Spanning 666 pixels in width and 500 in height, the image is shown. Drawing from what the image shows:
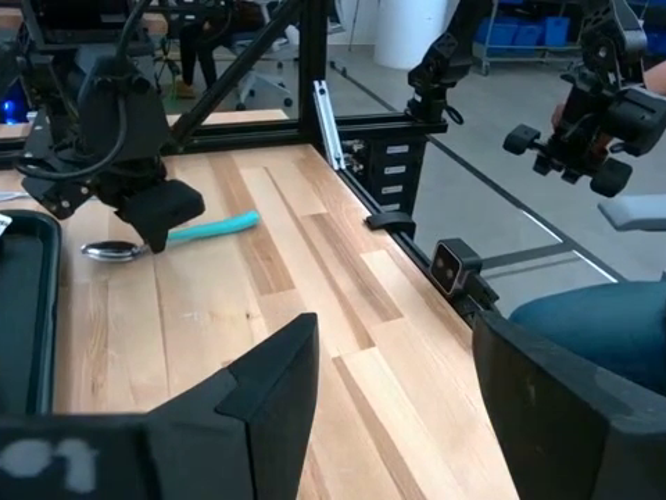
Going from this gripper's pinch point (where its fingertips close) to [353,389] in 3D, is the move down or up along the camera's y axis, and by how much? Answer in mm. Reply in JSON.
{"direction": "down", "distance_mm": 95}

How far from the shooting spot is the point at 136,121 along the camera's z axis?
0.351 m

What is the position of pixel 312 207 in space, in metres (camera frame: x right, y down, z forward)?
(-0.026, -0.057, 0.609)

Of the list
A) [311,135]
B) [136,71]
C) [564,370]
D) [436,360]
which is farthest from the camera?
[311,135]

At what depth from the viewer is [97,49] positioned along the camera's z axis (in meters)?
0.356

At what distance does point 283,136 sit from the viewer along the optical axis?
0.772 meters

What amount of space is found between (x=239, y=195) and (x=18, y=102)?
1992mm

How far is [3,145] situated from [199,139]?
26.9cm

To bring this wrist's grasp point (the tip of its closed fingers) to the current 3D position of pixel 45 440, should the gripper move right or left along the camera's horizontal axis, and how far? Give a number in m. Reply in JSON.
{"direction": "left", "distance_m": 0.039}

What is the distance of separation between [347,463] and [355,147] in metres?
0.617

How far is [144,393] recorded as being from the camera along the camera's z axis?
35.7cm

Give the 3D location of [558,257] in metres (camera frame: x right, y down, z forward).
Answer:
(1.109, 0.037, 2.137)

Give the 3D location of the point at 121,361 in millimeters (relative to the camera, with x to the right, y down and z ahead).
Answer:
(-175, 93, 381)

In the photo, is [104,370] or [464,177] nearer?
[104,370]

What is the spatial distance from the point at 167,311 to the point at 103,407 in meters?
0.108

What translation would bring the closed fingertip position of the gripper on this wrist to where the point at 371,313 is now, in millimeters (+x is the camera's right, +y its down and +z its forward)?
(22, 43, 337)

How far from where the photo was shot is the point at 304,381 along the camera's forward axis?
8.6 centimetres

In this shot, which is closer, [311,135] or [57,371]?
[57,371]

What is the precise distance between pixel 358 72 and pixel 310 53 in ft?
12.627

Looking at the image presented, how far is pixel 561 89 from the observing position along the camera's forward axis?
4730mm

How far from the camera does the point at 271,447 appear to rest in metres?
0.068

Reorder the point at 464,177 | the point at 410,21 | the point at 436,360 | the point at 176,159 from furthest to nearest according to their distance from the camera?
the point at 410,21 → the point at 464,177 → the point at 176,159 → the point at 436,360

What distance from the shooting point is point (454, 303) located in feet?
1.509

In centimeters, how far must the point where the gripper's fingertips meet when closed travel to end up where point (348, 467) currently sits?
24.5

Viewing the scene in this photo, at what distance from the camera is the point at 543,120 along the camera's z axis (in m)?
3.841

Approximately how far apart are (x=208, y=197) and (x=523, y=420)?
579 millimetres

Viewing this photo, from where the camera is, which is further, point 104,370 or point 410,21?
point 410,21
